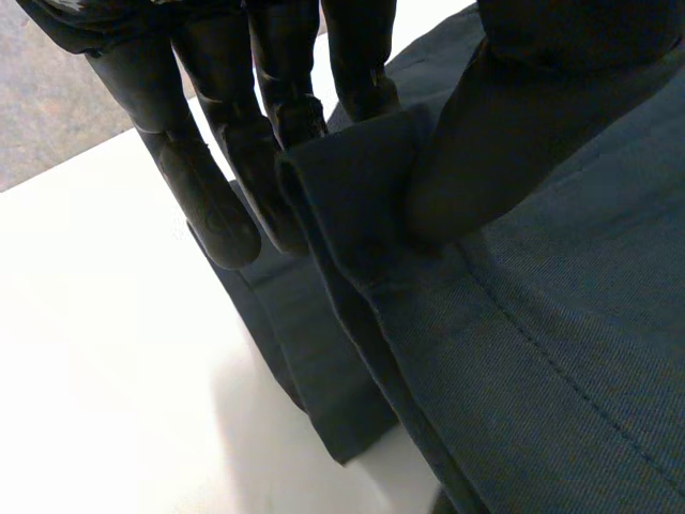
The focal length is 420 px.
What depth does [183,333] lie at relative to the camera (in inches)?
13.03

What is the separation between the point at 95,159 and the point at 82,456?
39.3 cm

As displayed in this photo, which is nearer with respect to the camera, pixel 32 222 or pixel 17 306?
pixel 17 306

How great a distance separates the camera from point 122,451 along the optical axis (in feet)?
0.921

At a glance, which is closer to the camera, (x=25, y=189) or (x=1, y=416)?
(x=1, y=416)

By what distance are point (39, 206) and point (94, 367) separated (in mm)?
269

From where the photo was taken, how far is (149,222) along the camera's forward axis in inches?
16.19

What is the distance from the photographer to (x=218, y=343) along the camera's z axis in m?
0.322

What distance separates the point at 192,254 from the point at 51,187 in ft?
0.880

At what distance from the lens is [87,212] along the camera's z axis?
0.441m

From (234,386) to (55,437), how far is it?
130mm

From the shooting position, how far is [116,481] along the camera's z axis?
26.9cm

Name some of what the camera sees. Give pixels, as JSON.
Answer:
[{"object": "shorts", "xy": [557, 353]}]

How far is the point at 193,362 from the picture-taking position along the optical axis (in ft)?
1.033

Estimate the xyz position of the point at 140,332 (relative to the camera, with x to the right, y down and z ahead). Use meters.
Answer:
(-0.163, 0.058, 0.336)

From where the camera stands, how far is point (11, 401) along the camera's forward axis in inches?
12.24

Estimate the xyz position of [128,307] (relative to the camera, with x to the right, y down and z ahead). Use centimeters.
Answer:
(-18.1, 4.0, 35.2)

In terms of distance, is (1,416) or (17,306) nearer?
(1,416)
